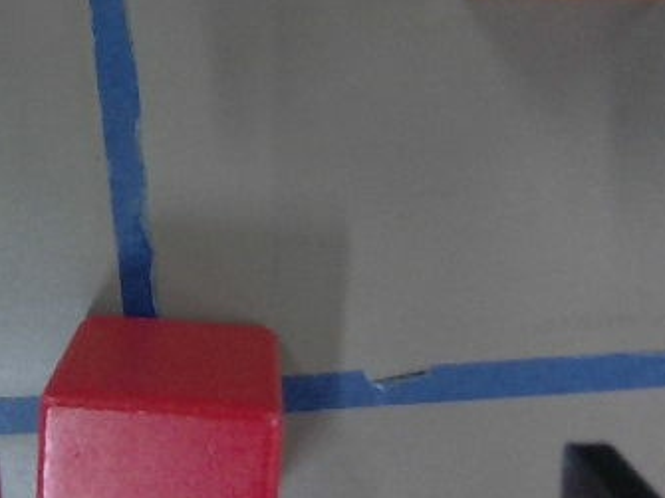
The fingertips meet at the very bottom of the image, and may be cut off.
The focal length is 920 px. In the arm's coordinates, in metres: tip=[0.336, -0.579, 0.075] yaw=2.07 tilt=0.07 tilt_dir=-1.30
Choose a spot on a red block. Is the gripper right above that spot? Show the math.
Red block: pixel (159, 419)
Where the gripper would land: (276, 421)
Gap right in the picture ≈ -0.023 m
Gap up in the picture ≈ 0.001 m
Picture right, in the arm's axes = (cos(yaw), sin(yaw)) = (cos(2.07), sin(2.07)) = (-0.479, 0.878)
Picture up, in the arm's axes = (-sin(yaw), cos(yaw)) = (-0.878, -0.479)
Move = gap right * picture right + gap up * picture up = -0.023 * (-0.479, 0.878) + 0.001 * (-0.878, -0.479) = (0.010, -0.021) m
New position = tip + move = (0.336, -0.579) + (0.010, -0.021) = (0.346, -0.600) m
Distance to move = sqrt(0.010^2 + (-0.021)^2) = 0.023 m
Lined up (within 0.02 m)? 0.023 >= 0.02, so no
